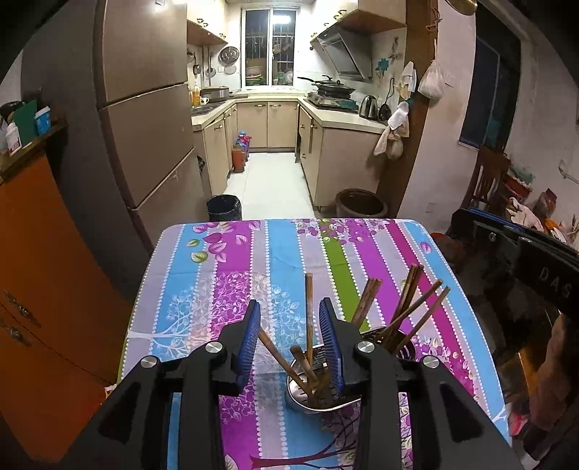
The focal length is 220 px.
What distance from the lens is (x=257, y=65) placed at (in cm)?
241.0

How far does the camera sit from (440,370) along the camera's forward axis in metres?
0.06

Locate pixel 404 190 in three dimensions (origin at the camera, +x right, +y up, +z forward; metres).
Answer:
(0.809, 0.392, 1.371)

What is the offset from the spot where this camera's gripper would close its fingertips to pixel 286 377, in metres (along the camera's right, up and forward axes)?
(-0.004, -0.177, 0.186)

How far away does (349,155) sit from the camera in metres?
1.48

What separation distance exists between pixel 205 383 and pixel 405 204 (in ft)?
5.54

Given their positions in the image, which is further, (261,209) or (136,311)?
(261,209)

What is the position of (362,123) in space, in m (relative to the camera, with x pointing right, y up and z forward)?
(0.535, 0.892, 1.370)

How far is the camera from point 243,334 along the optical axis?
9.3 cm

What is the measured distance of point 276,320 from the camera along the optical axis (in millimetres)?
393

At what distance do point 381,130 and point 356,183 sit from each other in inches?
18.95

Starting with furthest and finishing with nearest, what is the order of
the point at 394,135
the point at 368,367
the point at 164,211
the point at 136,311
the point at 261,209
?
the point at 261,209
the point at 394,135
the point at 164,211
the point at 136,311
the point at 368,367

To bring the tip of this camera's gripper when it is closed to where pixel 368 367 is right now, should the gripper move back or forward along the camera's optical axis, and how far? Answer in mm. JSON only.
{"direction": "back", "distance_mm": 59}

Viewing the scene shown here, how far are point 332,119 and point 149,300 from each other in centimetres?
150.3

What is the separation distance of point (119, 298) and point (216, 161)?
1.34 m

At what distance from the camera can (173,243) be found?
52.1 cm

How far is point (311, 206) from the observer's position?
6.434ft

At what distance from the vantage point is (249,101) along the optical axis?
2.35m

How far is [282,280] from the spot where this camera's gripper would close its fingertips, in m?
0.33

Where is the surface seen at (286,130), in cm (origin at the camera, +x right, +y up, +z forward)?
(-3.1, 152.5, 264.6)

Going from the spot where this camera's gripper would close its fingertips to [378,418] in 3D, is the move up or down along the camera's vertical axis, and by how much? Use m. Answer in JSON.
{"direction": "down", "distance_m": 0.018}

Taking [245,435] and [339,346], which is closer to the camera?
[339,346]

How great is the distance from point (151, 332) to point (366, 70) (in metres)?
2.28

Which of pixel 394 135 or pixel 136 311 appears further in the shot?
pixel 394 135

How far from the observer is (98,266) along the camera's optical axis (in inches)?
25.10

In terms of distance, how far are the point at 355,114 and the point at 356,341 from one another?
2044mm

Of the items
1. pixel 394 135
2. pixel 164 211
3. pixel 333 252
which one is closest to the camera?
pixel 333 252
